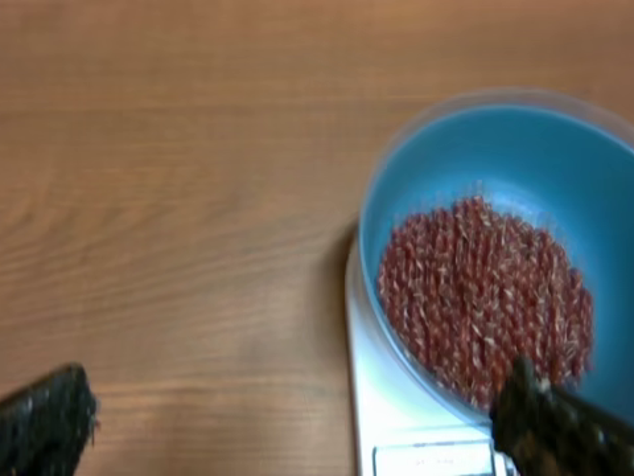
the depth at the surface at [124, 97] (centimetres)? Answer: The z-distance from the camera to the surface at [124, 97] is 34.2cm.
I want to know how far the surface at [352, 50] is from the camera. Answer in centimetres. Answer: The depth of the surface at [352, 50] is 37.9cm.
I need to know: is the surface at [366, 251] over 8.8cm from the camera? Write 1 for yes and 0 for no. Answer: 1
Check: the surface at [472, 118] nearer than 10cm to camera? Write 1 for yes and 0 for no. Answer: 0
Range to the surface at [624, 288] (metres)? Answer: Relative to the camera, the surface at [624, 288] sits at a depth of 0.242m.
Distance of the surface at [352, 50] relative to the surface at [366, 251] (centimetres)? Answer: Taking depth into account, the surface at [366, 251] and the surface at [352, 50] are 24.1cm apart.
